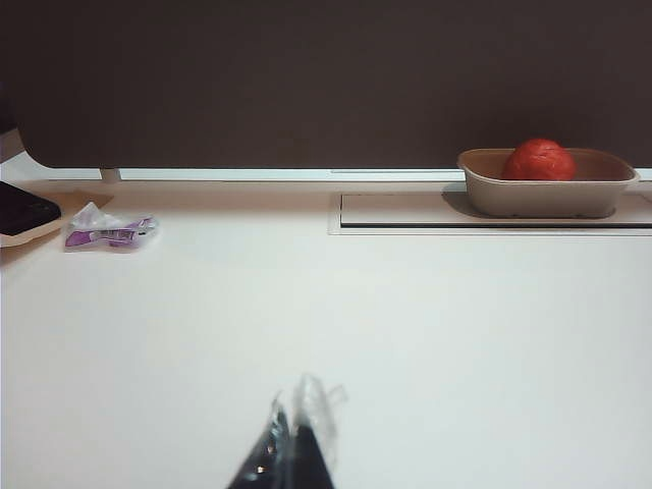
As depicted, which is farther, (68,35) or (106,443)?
(68,35)

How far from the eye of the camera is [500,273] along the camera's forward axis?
42.8 centimetres

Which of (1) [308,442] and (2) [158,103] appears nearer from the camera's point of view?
(1) [308,442]

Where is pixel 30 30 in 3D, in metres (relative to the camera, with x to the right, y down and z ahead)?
(-0.351, -0.248, 0.531)

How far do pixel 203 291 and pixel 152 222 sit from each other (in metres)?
0.15

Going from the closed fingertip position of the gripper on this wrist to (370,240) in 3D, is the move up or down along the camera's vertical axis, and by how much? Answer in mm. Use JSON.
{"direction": "up", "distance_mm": 43}

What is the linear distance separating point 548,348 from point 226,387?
231mm

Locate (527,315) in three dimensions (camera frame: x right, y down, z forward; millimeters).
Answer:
(155, 56, 374)

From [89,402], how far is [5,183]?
0.44 m

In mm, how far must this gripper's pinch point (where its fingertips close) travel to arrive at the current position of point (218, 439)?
204

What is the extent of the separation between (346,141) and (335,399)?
1.231ft

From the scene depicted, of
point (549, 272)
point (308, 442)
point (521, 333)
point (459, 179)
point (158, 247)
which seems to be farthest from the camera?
point (459, 179)

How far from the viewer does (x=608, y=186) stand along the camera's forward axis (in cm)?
49.0

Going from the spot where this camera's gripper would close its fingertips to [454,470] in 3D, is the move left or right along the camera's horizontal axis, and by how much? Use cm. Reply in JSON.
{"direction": "right", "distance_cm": 7.5}

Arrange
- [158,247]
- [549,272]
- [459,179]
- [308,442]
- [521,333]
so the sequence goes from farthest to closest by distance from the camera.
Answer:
[459,179], [158,247], [549,272], [521,333], [308,442]

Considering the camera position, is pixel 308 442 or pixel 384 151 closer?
pixel 308 442

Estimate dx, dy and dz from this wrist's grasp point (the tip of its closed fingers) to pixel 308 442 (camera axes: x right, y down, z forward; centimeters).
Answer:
(-0.6, 7.8, 17.8)

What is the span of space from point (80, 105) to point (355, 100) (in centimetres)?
34.1

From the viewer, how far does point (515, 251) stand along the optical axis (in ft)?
1.52

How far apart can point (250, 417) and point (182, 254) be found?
22.5cm

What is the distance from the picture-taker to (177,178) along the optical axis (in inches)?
25.30

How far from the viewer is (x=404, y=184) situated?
61.9cm

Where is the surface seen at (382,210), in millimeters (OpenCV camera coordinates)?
(57, -42, 550)

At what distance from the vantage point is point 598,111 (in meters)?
0.56

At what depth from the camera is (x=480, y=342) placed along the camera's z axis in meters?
0.35

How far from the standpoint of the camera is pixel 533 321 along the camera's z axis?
0.37 meters

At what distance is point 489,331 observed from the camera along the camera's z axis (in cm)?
35.7
